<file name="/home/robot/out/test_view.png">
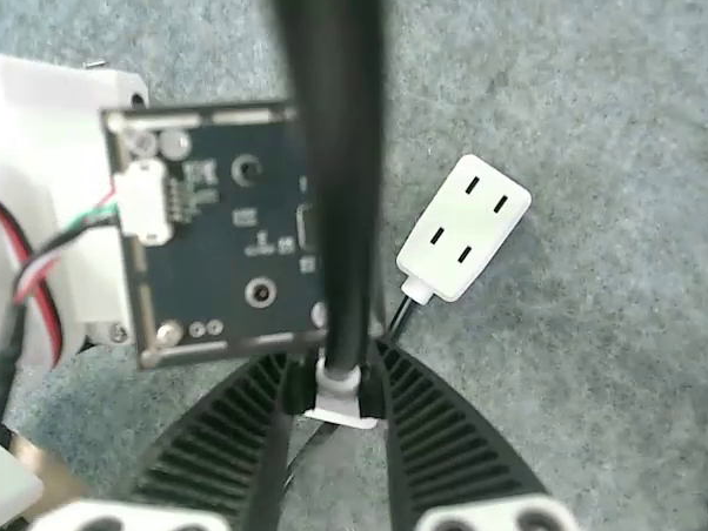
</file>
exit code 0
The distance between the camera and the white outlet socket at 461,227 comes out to 192 millimetres.
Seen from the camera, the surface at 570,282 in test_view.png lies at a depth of 207 millimetres.
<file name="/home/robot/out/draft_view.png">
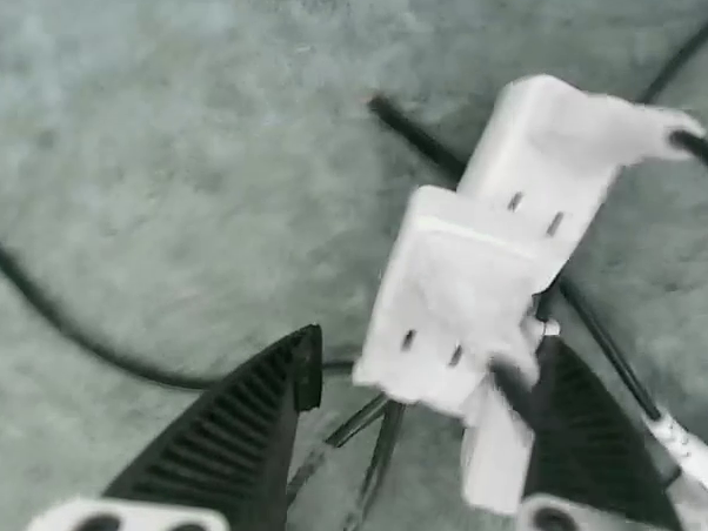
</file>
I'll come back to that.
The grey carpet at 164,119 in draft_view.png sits 147 millimetres from the camera.
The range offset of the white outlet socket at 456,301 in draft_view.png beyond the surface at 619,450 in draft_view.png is 34 millimetres.
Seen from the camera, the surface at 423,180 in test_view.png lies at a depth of 214 millimetres.
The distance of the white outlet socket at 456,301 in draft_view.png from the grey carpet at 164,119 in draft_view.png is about 93 millimetres.
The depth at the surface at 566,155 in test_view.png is 210 millimetres.
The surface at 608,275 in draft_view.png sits 162 millimetres from the camera.
